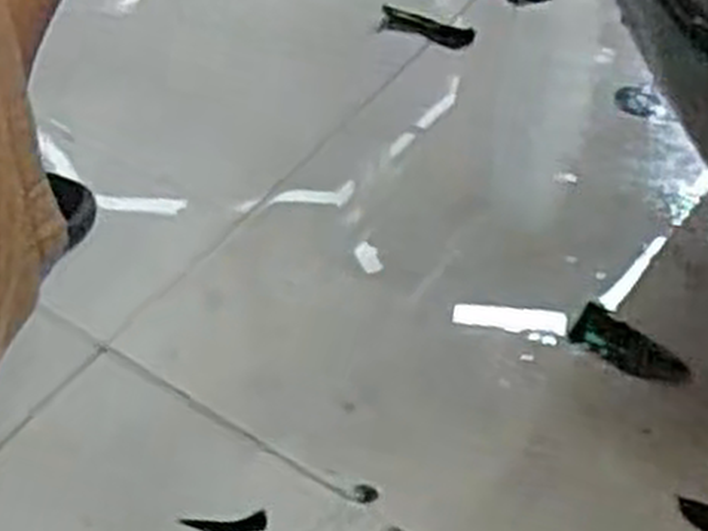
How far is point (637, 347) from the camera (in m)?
0.857
